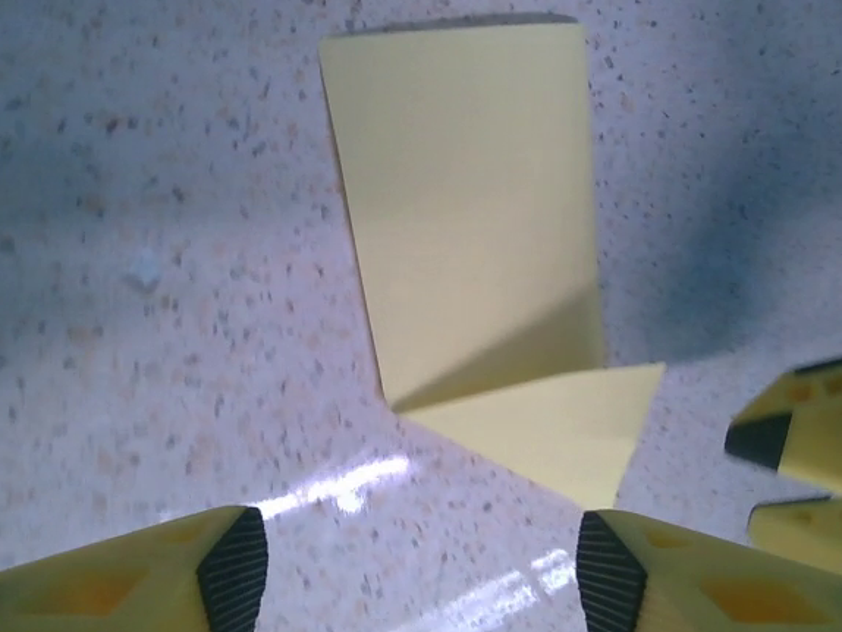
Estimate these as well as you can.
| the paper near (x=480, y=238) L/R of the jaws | right |
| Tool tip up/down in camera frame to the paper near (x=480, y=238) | up |
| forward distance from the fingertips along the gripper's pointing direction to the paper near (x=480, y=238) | 10.6 cm |
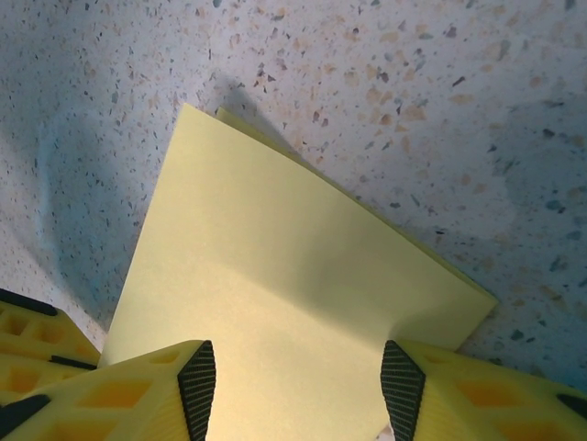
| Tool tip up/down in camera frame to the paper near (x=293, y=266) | up |
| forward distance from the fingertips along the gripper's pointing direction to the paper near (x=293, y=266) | 1.9 cm |
